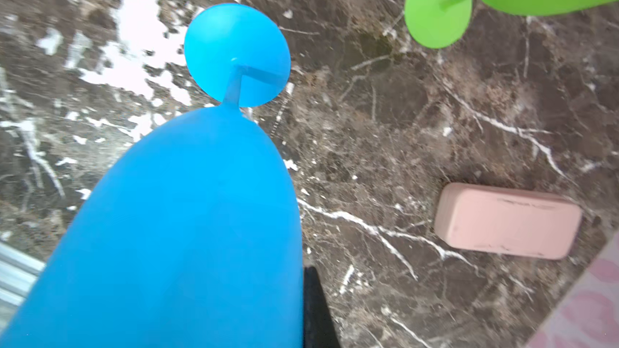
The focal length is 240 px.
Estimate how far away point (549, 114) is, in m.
0.294
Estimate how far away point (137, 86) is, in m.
0.248
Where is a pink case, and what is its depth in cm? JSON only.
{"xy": [505, 221], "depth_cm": 27.7}
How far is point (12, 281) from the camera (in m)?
0.271
